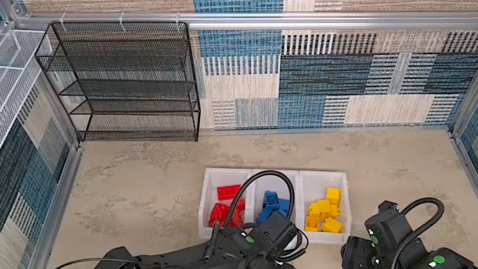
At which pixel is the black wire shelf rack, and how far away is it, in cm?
(117, 81), 111.8 cm
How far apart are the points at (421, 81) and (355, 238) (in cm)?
60.8
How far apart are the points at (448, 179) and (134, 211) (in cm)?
86.3
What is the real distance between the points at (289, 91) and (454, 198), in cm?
53.7
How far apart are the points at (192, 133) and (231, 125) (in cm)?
20.9
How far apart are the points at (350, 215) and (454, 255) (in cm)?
35.8
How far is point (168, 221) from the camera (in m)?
1.039
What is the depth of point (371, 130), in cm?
124.9
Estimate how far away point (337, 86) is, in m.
1.153
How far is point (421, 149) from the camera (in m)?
1.189
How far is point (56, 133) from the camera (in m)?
1.177
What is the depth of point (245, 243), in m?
0.648
